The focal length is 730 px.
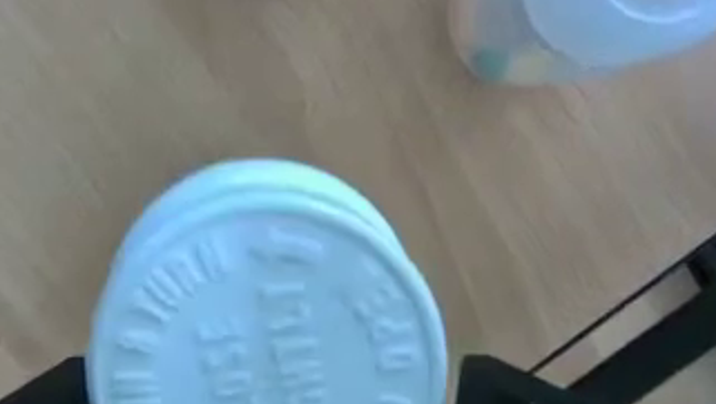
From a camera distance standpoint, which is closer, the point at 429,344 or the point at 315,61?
the point at 429,344

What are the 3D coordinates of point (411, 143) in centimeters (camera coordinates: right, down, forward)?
(1.2, -1.4, 18.1)

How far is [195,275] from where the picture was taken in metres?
0.09

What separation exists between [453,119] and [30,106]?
102mm

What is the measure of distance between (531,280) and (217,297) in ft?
0.38

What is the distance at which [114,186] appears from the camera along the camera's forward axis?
171mm

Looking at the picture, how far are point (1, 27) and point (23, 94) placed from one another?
16 millimetres

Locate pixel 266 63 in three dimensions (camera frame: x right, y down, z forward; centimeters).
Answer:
(-2.2, -3.3, 17.5)

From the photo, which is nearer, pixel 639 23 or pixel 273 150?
pixel 639 23

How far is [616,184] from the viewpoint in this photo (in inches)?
7.41

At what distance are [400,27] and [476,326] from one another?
7.5cm

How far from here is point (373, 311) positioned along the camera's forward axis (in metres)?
0.09

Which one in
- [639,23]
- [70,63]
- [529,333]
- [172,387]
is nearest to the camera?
[172,387]

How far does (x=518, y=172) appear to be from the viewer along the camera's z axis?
0.606 ft

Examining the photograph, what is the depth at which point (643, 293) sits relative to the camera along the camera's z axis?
0.19 meters

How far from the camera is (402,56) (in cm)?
17.9

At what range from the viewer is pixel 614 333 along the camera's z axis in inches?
7.56

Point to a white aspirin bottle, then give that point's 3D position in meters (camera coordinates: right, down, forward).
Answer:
[266, 378], at (-0.012, 0.022, 0.090)
